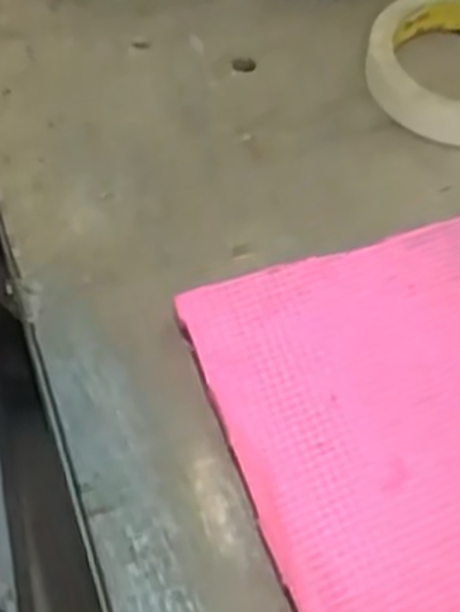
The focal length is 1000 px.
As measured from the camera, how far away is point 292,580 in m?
0.364

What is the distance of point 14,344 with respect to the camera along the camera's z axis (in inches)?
44.40

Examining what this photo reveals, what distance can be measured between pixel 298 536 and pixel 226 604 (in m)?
0.034

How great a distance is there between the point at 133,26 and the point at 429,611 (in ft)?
1.077

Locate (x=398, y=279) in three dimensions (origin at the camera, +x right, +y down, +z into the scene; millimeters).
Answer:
(73, -12, 432)

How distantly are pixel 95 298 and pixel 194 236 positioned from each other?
0.053 metres

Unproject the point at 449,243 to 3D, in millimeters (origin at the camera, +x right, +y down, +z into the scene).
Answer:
(98, -28, 445)

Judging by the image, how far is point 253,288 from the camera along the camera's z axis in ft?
1.394

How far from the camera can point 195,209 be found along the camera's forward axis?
461 mm

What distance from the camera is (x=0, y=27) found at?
0.530 m

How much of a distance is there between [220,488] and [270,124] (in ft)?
0.622

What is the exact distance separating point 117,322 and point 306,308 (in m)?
0.080

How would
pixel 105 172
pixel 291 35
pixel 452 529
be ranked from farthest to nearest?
pixel 291 35 → pixel 105 172 → pixel 452 529

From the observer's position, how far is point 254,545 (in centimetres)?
38.1

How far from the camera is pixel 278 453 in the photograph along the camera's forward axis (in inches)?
15.25

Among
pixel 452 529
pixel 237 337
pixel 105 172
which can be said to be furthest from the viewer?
pixel 105 172

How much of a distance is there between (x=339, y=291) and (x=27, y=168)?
15.7 cm

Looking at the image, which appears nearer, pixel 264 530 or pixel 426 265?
pixel 264 530

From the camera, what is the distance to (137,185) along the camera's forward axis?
0.465 metres

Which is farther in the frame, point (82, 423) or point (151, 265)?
point (151, 265)

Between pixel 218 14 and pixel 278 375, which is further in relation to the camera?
pixel 218 14

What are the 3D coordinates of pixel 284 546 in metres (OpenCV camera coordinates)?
(0.020, 0.085, 0.371)

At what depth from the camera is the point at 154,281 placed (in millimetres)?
437
